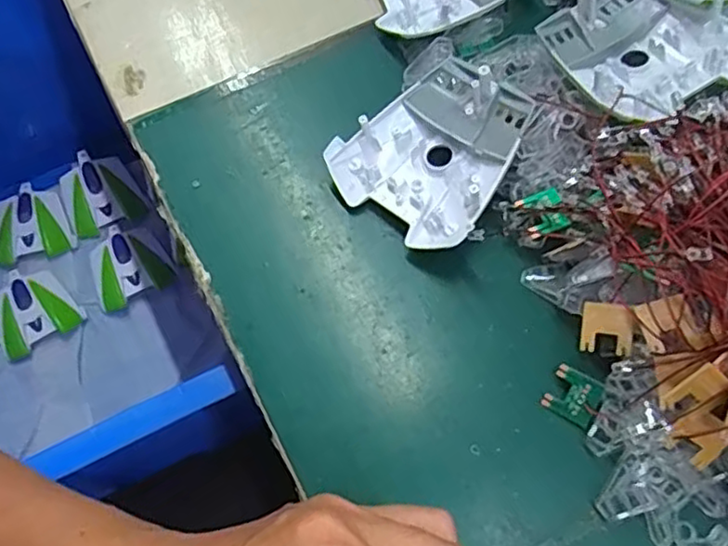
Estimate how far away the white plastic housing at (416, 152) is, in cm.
38.9
